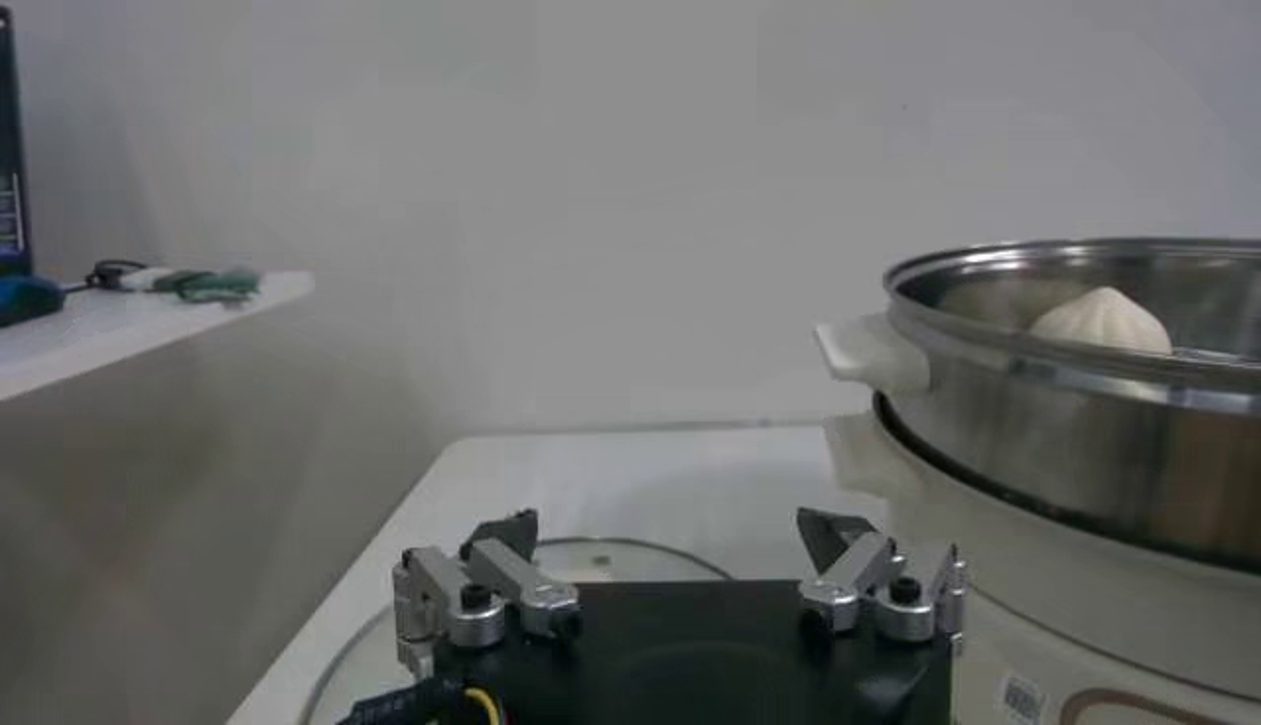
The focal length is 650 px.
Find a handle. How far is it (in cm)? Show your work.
Location: (873, 359)
Edges: (822, 353), (923, 353)
Span in the image = 923 − 822 = 101 px
Physical span ≈ 4.8 cm
Distance = focal length × physical span / span in the image = 650 × 4.8 / 101 = 30.9 cm
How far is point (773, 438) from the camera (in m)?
0.69
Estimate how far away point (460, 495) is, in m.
0.61
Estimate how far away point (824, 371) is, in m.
0.70
